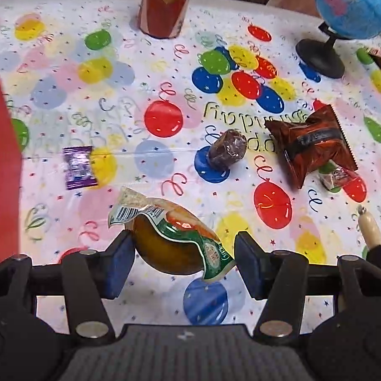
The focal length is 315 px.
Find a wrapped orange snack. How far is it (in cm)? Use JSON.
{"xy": [172, 239], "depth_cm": 13.4}
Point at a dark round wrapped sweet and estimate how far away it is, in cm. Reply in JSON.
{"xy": [227, 147], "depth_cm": 29.7}
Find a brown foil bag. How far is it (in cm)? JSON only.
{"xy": [312, 143], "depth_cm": 30.5}
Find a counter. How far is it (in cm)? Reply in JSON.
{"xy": [54, 93], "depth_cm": 32.4}
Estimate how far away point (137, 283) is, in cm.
23.6
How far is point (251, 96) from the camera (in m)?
0.390
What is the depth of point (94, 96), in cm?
33.2
